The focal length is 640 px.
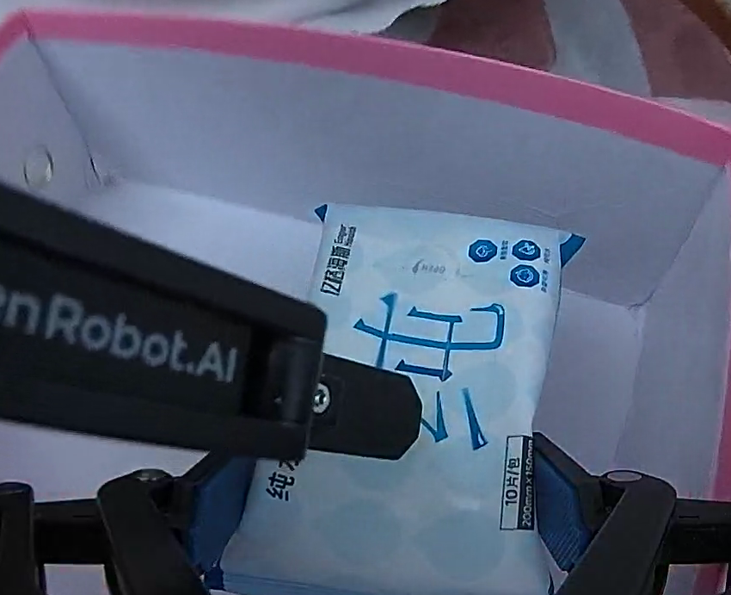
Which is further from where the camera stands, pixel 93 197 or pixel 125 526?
pixel 93 197

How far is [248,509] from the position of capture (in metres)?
0.13

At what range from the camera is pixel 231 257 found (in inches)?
11.07

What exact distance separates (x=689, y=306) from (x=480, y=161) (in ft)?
0.28

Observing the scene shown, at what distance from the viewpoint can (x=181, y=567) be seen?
0.07 m

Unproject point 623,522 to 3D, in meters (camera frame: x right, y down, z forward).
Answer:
(0.035, 0.031, 0.079)

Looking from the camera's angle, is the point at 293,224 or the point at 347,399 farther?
the point at 293,224

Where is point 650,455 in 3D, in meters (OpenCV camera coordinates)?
(0.087, 0.048, 0.178)

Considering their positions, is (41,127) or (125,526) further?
(41,127)

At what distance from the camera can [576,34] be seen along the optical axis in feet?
0.90

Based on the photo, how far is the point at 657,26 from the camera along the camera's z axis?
21.5 centimetres

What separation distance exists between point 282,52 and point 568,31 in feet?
0.50

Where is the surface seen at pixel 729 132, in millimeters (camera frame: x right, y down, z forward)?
(106, -48, 161)

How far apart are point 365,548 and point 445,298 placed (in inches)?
2.42

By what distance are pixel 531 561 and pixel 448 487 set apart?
23 millimetres

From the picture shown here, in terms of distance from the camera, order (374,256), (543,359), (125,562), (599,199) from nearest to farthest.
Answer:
(125,562) < (543,359) < (374,256) < (599,199)

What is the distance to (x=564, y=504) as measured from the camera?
4.12 inches

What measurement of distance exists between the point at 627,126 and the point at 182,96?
16.6cm

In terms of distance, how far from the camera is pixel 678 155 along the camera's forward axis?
0.18 m

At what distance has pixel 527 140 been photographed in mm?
197

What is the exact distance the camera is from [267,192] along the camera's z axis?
27.7cm

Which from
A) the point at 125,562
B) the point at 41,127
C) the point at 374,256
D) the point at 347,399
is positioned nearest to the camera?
the point at 125,562

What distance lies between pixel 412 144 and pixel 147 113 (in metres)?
0.12
